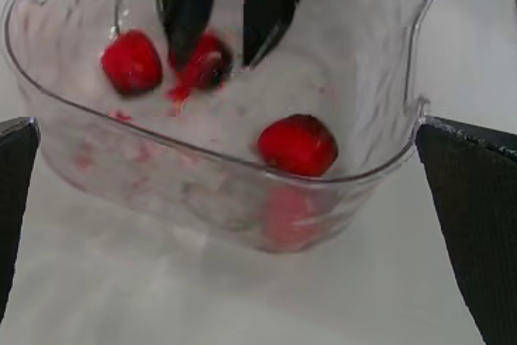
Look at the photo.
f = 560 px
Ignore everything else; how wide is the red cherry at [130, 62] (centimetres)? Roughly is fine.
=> ~3 cm
